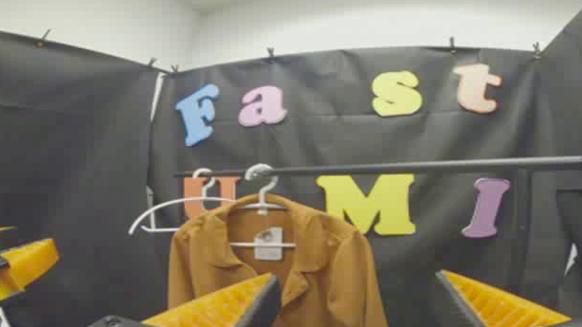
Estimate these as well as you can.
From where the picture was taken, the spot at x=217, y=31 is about 1728 mm away.
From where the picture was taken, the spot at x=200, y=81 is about 1323 mm away.
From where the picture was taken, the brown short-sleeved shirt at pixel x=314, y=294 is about 512 mm away.
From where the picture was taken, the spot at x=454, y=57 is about 882 mm away.
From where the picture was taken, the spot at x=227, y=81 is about 1271 mm away.
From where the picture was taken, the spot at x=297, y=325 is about 511 mm away.
